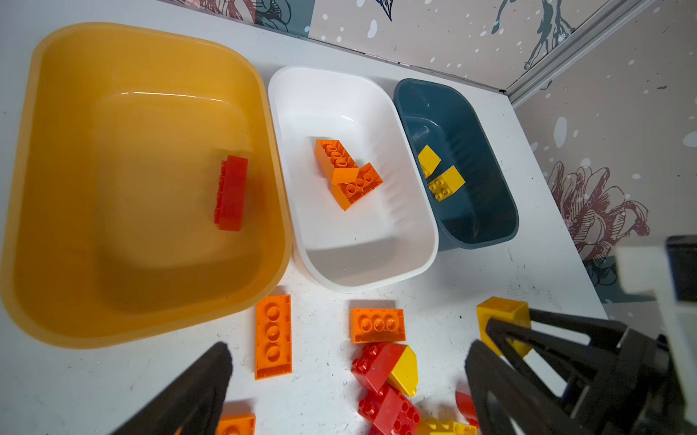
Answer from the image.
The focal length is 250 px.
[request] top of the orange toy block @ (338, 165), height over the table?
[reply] It reaches 5 centimeters.
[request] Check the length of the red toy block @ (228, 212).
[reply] Somewhere around 7 centimeters.
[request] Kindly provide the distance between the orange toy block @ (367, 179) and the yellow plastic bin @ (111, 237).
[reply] 26 centimeters
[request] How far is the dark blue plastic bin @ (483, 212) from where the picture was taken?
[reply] Approximately 39 centimeters.
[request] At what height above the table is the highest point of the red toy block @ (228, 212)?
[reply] Its top is 4 centimeters up.
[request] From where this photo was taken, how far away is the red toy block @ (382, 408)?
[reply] 22 centimeters or so.
